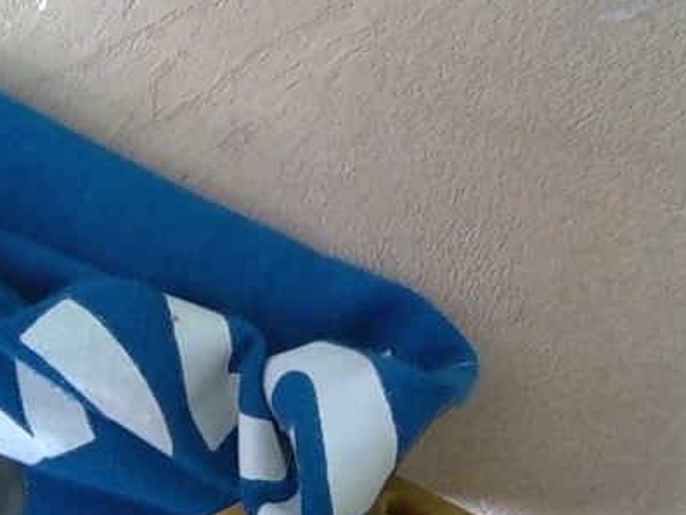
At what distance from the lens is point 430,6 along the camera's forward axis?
87 millimetres

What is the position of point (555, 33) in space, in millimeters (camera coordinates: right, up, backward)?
(26, 27, -84)

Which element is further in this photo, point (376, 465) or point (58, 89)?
point (58, 89)

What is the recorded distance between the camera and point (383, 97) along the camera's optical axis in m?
0.09

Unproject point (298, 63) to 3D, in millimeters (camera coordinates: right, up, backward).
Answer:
(-6, 26, -93)

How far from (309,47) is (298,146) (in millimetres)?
13

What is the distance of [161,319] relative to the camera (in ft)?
0.30

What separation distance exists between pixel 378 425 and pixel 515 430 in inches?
1.13

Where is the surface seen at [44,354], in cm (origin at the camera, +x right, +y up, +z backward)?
(-4.2, -1.4, -9.4)

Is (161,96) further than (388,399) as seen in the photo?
Yes

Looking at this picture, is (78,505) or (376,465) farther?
(78,505)

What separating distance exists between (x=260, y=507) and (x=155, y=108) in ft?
0.19

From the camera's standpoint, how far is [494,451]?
97mm

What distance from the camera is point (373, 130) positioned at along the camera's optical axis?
9.2cm

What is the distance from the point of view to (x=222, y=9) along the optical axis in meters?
0.10

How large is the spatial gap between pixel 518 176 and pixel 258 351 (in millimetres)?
41

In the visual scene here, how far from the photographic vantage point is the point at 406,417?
78 millimetres

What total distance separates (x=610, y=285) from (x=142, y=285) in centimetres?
6.2

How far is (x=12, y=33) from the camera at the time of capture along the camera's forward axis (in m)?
0.10

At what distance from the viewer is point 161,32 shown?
98 millimetres
